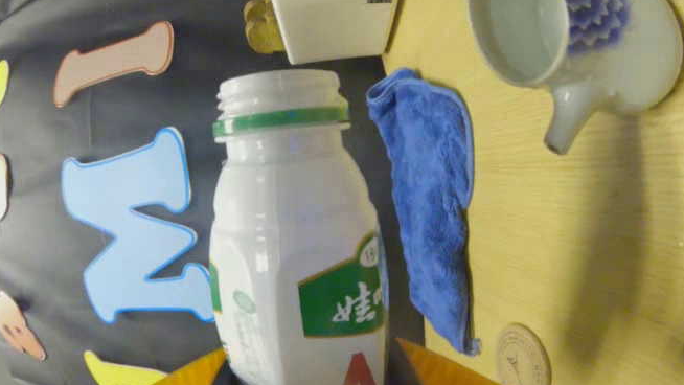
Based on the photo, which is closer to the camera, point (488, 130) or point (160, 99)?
point (488, 130)

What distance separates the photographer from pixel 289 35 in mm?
434

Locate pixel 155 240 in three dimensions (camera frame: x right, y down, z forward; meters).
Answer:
(-0.340, 0.098, 0.540)

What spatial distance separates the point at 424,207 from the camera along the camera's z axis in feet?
1.347

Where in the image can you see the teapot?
(569,44)

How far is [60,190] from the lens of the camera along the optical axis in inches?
21.35

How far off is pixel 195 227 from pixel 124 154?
0.226m

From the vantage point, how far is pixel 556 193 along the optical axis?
0.204 m

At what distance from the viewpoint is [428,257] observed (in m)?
0.405

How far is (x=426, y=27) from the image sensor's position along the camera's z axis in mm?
361

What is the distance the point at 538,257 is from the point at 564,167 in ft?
0.292

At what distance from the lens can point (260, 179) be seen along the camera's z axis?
87 mm

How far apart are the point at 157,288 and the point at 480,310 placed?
21.36 inches

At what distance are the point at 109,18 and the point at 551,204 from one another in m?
0.949

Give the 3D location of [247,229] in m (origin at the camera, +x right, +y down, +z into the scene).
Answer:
(-0.025, 0.011, 0.086)

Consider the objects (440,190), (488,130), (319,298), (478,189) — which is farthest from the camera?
(440,190)

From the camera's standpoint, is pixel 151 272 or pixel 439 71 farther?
pixel 151 272

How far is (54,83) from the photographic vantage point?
560mm
